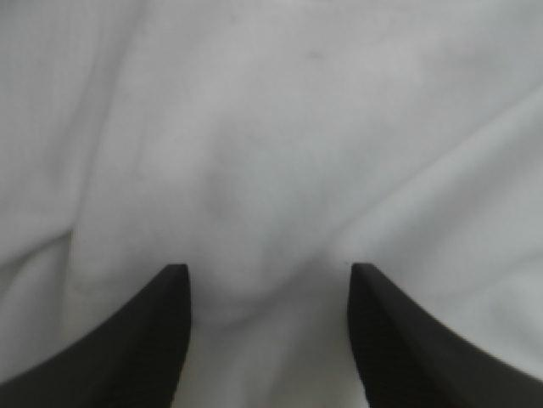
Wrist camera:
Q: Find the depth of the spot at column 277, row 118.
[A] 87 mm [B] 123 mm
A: B
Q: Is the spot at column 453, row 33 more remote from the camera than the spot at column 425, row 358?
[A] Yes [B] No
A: A
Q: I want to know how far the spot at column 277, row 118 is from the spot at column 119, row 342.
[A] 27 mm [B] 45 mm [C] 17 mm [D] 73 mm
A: D
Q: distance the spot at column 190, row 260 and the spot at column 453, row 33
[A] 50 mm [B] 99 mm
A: B
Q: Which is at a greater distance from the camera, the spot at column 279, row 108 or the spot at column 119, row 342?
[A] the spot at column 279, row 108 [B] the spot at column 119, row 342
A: A
